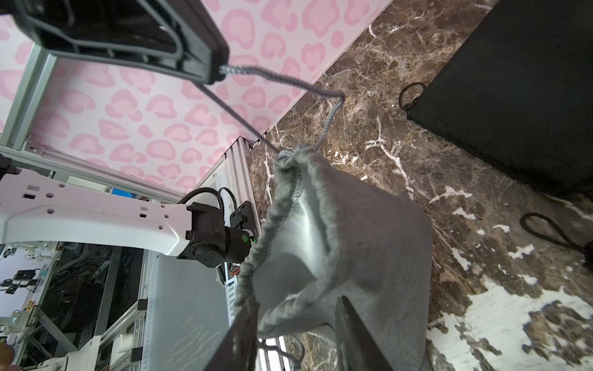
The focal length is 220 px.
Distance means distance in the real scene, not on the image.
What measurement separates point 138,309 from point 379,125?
2.672ft

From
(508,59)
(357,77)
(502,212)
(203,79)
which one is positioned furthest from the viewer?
(357,77)

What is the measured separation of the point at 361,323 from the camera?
0.252 feet

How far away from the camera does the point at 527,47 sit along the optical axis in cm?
25.4

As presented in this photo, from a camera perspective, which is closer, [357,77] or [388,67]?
[388,67]

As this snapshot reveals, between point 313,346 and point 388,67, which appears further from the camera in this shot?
point 388,67

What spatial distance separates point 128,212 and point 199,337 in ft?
1.111

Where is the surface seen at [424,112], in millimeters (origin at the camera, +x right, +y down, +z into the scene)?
(180, -96, 305)

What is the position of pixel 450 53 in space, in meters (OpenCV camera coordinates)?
(0.231, -0.185, 0.325)

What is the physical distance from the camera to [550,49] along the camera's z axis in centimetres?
24.0

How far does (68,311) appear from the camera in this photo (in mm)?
2376

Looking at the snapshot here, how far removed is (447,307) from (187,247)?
13.78 inches

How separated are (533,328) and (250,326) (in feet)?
0.889

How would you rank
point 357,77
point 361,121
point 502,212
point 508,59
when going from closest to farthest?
point 502,212, point 508,59, point 361,121, point 357,77

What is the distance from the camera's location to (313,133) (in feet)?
1.488

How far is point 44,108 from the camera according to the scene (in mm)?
446

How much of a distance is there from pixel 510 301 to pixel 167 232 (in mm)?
404

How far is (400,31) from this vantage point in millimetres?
396

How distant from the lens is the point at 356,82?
16.59 inches

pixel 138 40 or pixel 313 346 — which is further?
pixel 313 346

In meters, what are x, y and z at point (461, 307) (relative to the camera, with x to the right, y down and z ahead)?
(0.175, 0.120, 0.232)

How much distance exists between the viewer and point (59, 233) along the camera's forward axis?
0.237m

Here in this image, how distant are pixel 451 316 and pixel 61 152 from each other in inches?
32.06
